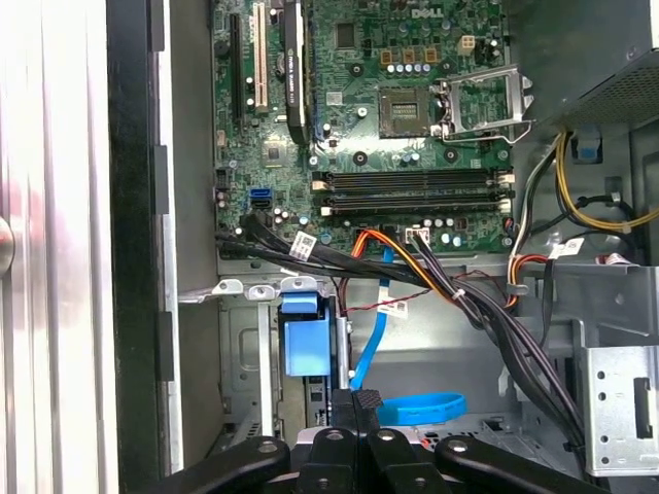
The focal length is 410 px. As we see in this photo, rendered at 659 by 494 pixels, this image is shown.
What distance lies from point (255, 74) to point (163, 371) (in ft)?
0.804

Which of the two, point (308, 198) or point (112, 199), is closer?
point (112, 199)

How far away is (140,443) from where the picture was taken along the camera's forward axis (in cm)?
17.9

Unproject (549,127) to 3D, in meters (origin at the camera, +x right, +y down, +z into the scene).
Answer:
(0.171, -0.096, 0.312)

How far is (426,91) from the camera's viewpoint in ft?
1.107

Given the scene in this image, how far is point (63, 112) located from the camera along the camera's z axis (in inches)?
14.17

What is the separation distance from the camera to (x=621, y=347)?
190 mm

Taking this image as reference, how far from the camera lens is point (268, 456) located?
10.2cm

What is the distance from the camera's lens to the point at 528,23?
1.020 feet

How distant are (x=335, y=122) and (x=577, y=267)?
0.208 metres

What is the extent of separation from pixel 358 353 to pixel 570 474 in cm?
16.6

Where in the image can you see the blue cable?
[369, 355]

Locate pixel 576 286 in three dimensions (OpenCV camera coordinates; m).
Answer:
(0.156, 0.022, 0.253)

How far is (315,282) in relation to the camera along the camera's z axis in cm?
19.5

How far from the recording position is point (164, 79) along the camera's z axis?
18.8 cm

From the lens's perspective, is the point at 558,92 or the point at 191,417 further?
the point at 558,92

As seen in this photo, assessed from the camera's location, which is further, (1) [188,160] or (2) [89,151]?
(2) [89,151]

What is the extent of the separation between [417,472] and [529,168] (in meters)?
0.319
